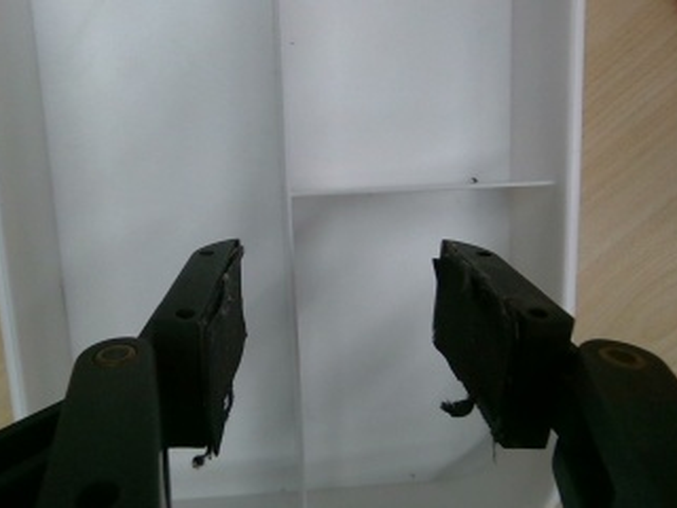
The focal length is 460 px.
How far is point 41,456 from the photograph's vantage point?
0.062m

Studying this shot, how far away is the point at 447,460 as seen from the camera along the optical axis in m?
0.170

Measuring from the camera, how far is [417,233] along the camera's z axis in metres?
0.157

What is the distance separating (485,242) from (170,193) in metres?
0.106

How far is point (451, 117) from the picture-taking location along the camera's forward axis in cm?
15.3

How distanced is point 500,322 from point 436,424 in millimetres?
99

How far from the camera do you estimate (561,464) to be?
74mm

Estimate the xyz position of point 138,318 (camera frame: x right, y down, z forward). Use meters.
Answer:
(-0.067, 0.022, 0.149)

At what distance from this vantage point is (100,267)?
0.145 m

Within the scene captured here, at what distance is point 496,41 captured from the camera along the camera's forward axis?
150 millimetres

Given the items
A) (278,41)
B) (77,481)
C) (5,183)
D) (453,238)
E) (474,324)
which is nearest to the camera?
(77,481)

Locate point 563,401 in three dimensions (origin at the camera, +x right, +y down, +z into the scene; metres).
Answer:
(0.036, 0.024, 0.076)

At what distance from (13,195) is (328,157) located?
93 millimetres

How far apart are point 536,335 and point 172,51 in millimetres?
129

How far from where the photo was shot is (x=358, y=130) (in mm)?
150

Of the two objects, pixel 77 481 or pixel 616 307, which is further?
pixel 616 307

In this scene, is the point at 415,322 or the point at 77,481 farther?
the point at 415,322
